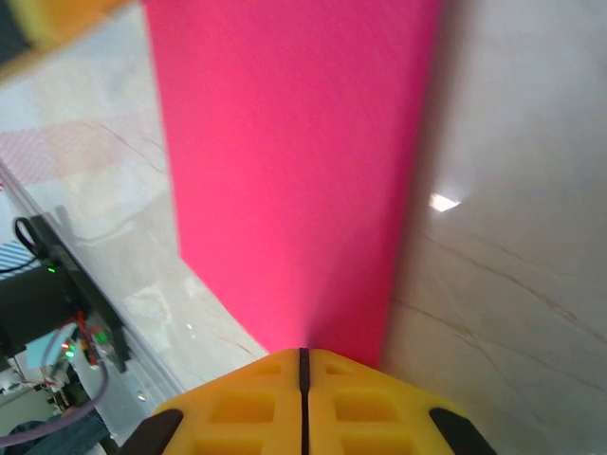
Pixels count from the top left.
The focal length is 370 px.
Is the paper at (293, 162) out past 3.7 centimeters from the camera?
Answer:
Yes.
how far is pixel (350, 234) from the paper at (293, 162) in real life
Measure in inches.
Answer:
It comes to 0.8 inches.
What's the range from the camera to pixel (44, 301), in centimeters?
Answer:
Around 31.8 centimeters.
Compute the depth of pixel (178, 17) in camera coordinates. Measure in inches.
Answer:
Depth: 3.7 inches.
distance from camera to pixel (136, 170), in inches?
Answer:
Approximately 6.1 inches.
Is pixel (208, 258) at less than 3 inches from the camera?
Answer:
No.
